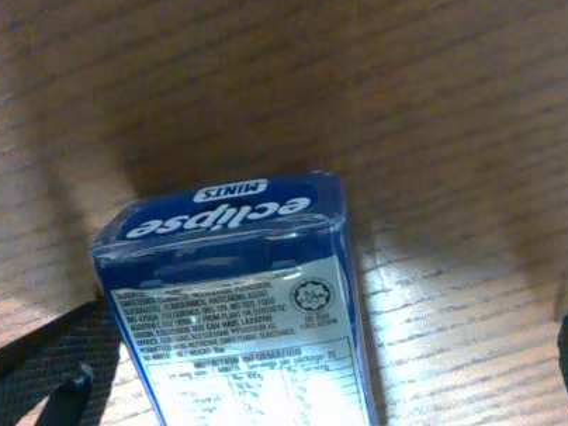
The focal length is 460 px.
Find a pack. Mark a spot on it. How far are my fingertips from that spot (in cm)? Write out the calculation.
Where the fingertips would meet: pixel (335, 338), depth ≈ 9.5 cm
Pack: pixel (225, 273), depth ≈ 6.9 cm
Forward = object depth - fingertip depth = 6.9 - 9.5 = -2.6 cm
Right of the fingertips ≈ -1.6 cm
Down from the fingertips ≈ -1.9 cm
Total distance = sqrt(forward^2 + right^2 + down^2) = sqrt((-2.6)^2 + (-1.6)^2 + (-1.9)^2) = 3.6 cm
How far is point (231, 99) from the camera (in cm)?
7.9
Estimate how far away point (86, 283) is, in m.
0.092
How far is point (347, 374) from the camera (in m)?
0.076
